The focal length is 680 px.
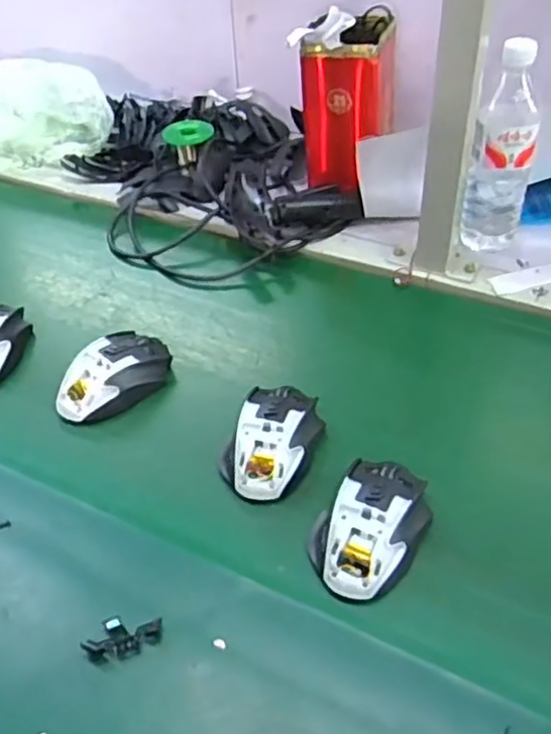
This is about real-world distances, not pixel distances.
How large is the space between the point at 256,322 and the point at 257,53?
19.74 inches

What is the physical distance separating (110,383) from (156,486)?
11.3cm

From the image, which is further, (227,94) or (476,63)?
(227,94)

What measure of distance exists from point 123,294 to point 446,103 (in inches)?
15.68

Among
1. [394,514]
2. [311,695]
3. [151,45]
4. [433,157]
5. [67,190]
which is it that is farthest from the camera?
[151,45]

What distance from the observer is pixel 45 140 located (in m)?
0.995

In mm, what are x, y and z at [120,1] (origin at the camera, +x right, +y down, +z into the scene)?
(-247, -583, 1062)

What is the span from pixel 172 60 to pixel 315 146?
38.2 centimetres

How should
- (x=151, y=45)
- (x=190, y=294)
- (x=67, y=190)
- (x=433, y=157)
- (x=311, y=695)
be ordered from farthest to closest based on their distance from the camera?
(x=151, y=45)
(x=67, y=190)
(x=190, y=294)
(x=433, y=157)
(x=311, y=695)

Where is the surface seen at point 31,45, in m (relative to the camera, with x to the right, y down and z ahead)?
(-0.443, -0.584, 1.212)

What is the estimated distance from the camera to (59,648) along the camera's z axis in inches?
18.23

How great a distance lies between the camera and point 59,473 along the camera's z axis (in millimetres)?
582

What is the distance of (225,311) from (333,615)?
36.5cm

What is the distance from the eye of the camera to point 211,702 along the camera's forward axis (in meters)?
0.434

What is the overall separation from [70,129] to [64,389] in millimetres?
539

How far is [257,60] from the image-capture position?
3.278 ft

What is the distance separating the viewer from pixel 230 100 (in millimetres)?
1005

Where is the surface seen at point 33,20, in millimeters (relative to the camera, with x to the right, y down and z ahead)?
(-424, -609, 1170)

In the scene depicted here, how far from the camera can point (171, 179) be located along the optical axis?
912 millimetres

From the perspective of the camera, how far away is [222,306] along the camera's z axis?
745mm

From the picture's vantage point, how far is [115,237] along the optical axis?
850 mm

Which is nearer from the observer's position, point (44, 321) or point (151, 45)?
point (44, 321)
